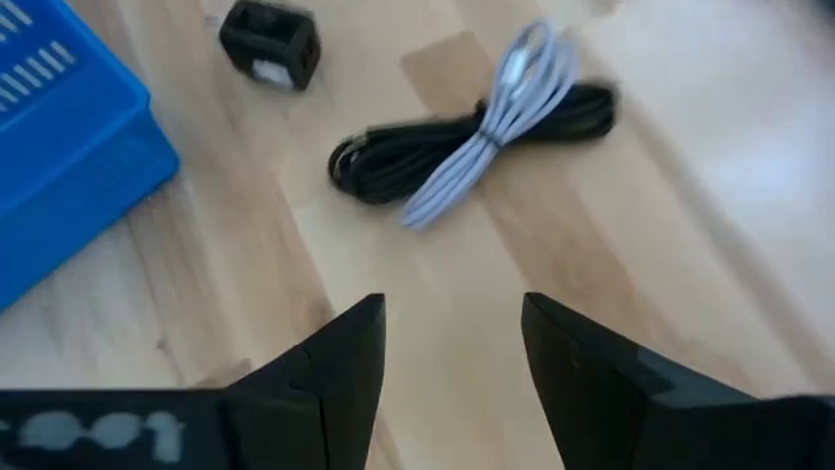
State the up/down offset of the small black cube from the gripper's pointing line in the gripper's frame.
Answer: Up: 0.073m
